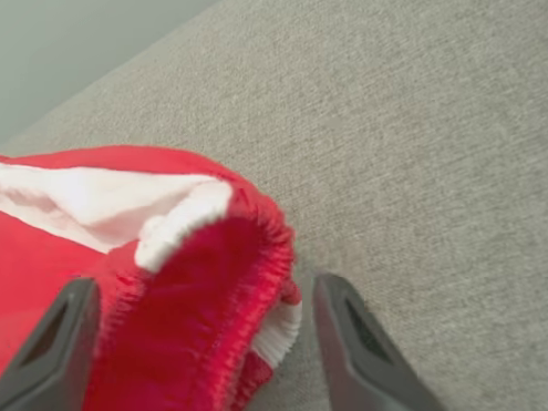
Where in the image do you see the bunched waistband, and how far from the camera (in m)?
[197, 349], 0.116 m

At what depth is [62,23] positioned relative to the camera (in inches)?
25.69

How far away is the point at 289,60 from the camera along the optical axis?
24.2 cm

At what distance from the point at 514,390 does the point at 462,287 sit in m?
0.027

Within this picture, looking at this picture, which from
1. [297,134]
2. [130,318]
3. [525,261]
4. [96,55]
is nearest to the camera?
[130,318]

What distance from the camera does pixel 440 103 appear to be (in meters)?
0.180

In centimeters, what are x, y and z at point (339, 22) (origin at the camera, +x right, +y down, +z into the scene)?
(2.6, -7.5, 24.1)

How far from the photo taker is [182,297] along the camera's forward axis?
114 mm

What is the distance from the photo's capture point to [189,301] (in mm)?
115

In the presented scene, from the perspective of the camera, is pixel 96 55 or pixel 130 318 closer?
pixel 130 318

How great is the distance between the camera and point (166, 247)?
0.104m

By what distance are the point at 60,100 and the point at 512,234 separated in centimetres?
69.7

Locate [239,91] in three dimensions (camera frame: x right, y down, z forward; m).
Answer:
(-0.015, -0.050, 0.247)

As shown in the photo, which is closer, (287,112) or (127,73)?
(287,112)

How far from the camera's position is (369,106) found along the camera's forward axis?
0.195m

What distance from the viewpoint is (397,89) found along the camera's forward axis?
0.193 metres

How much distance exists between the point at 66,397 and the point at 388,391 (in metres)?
0.049

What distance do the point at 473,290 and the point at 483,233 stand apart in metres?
0.016
